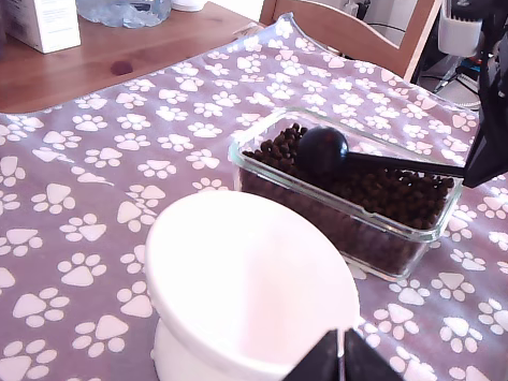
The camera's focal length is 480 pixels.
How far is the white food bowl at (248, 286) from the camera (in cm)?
30.4
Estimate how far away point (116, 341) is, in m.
0.311
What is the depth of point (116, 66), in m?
0.600
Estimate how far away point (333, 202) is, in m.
0.366
